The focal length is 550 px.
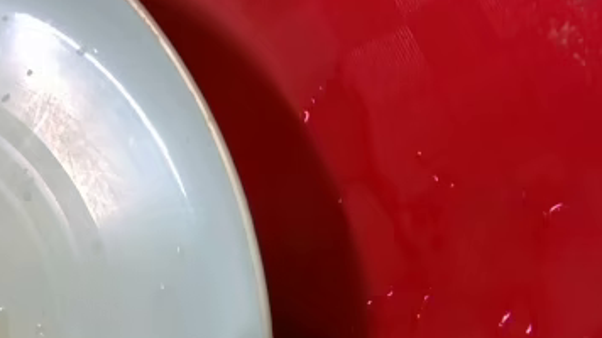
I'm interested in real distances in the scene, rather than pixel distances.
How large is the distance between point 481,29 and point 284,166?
42 mm

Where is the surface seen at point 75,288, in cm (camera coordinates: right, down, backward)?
(-4.6, 2.5, -11.0)

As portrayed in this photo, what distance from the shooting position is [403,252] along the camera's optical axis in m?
0.10

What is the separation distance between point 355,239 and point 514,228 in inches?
1.09

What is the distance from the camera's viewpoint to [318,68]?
0.10 metres

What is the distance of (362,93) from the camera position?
4.02 inches

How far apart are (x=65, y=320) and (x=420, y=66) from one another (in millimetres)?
86

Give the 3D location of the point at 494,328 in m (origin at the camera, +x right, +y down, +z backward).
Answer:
(0.034, 0.028, -0.096)

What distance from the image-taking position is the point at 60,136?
0.364ft

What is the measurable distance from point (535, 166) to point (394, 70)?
3.0cm

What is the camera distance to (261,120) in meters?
0.10

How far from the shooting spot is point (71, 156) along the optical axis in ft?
0.36

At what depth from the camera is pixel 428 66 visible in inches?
3.96

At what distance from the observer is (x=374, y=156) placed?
101 millimetres

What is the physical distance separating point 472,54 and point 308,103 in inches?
1.19

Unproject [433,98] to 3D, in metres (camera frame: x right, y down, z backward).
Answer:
(0.024, -0.012, -0.100)

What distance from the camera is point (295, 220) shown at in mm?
103
